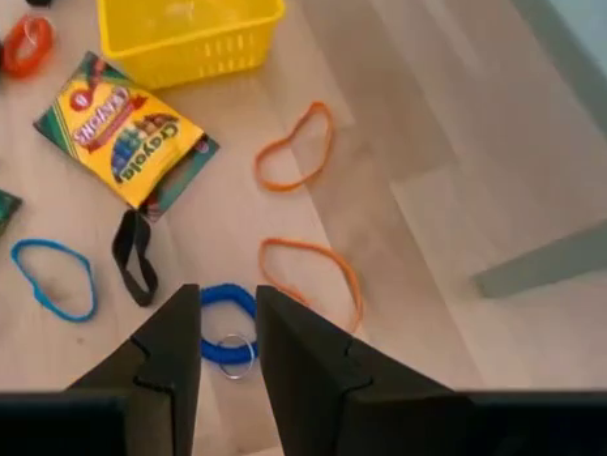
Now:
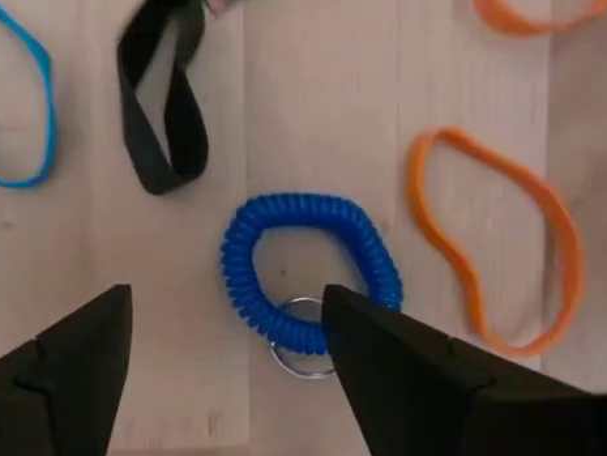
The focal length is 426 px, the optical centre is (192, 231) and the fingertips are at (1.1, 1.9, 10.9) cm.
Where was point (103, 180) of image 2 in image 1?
[120, 308]
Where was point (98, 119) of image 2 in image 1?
[112, 282]
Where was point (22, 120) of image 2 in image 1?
[81, 291]
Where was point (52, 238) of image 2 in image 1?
[102, 340]
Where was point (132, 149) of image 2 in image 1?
[130, 291]
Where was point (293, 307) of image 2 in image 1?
[225, 342]
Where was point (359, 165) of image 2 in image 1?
[236, 266]
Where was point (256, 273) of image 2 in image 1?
[201, 330]
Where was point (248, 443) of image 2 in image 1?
[221, 426]
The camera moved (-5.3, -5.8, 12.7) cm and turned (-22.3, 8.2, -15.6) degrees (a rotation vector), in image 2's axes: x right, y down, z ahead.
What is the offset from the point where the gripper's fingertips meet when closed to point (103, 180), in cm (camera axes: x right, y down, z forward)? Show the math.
In image 1: (120, 308)
Lens distortion: small
With the camera's turn undone = (120, 308) rotated by (22.3, -8.2, 15.6) degrees = (58, 109)
Shift in y = 109 - 180 = -71 px
Pixels from centre = 109 - 231 = -122 px
Depth = (focal length * move down - pixels from centre * move ahead) / shift = (426 * (-5.8) - (-122) * 12.7) / (-71) = (-2470.8 - (-1549.4)) / (-71) = -921.4 / (-71) = 13.0 cm
Right of the camera = (x - centre x) * depth / focal length = (103 - 192) * 13.0 / 426 = -2.7 cm
Down from the camera = (y - centre y) * depth / focal length = (180 - 231) * 13.0 / 426 = -1.6 cm
Offset = (right, down, depth) - fingertips = (-2.7, -1.6, 13.0) - (1.1, 1.9, 10.9) = (-3.8, -3.5, 2.1) cm
If I closed now, would that point be between the fingertips? no
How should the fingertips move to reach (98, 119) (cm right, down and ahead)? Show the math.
In image 1: (112, 282)
Lens distortion: small
With the camera's turn undone = (112, 282) rotated by (22.3, -8.2, 15.6) degrees = (54, 79)
Shift in x = 54 - 98 = -44 px
Pixels from centre = 54 - 192 = -138 px
Depth = (focal length * move right - pixels from centre * move ahead) / shift = (426 * (-5.3) - (-138) * 12.7) / (-44) = (-2257.8 - (-1752.6)) / (-44) = -505.2 / (-44) = 11.5 cm
Right of the camera = (x - centre x) * depth / focal length = (98 - 192) * 11.5 / 426 = -2.5 cm
Down from the camera = (y - centre y) * depth / focal length = (119 - 231) * 11.5 / 426 = -3.0 cm
Offset = (right, down, depth) - fingertips = (-2.5, -3.0, 11.5) - (1.1, 1.9, 10.9) = (-3.6, -4.9, 0.6) cm
If I closed now, would that point be between the fingertips? no
